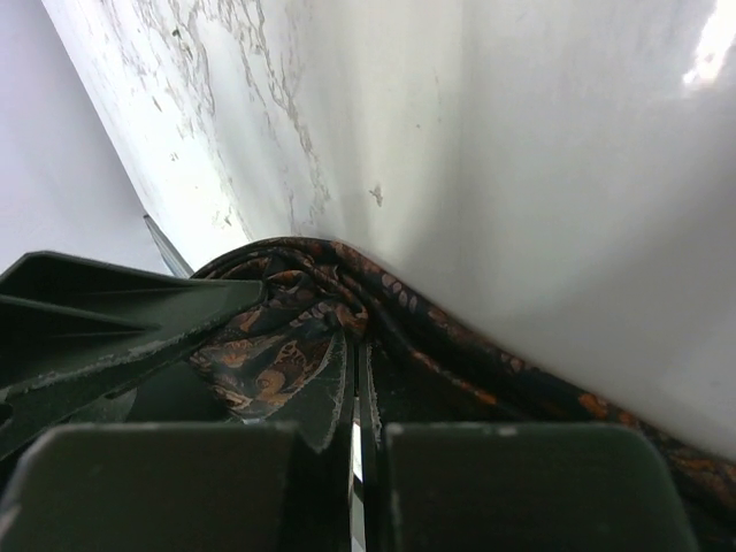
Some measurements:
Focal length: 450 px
The depth at the surface at (132, 255) is 70.1cm.
The segment joining the surface at (516, 355) and the surface at (265, 390) has a length of 8.7cm.
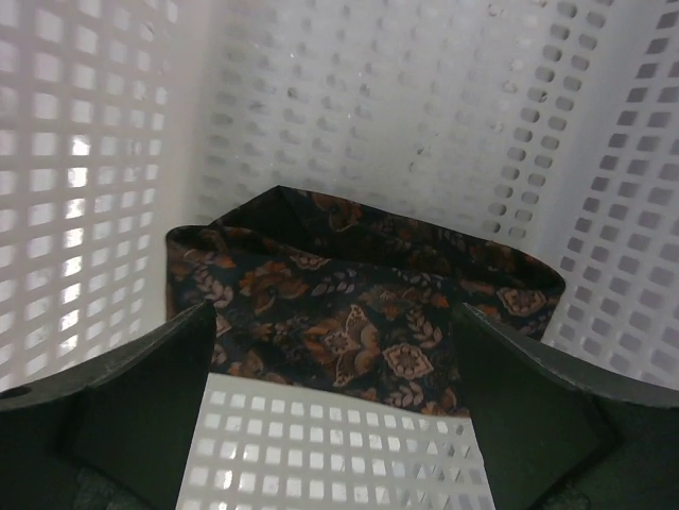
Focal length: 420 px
The depth at the surface at (268, 152) is 20.1cm.
The segment joining the surface at (268, 152) and the surface at (257, 193) has a length of 2.1cm.
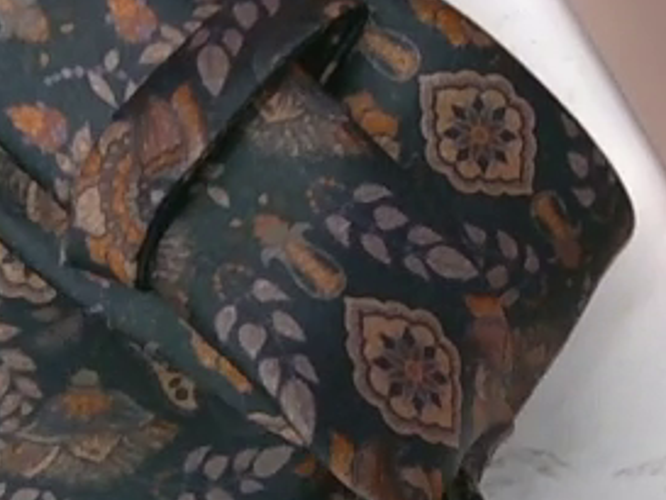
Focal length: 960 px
The depth at the surface at (93, 103) is 12.6cm.
The segment joining the surface at (101, 457) and the surface at (174, 393) has a length of 1.4cm.
